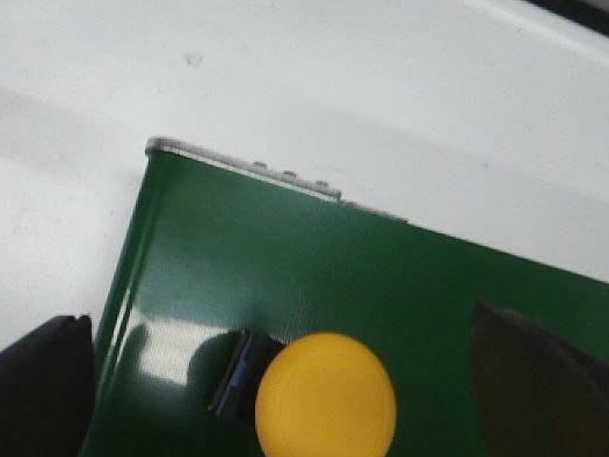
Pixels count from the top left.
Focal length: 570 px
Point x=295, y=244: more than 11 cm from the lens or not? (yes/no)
Yes.
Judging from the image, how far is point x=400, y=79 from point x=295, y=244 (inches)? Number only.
6.1
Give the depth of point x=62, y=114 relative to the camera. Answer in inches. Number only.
10.7
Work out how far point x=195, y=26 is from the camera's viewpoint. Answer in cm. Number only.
30.4
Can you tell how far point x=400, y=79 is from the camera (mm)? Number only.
338
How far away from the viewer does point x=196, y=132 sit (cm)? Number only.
29.3
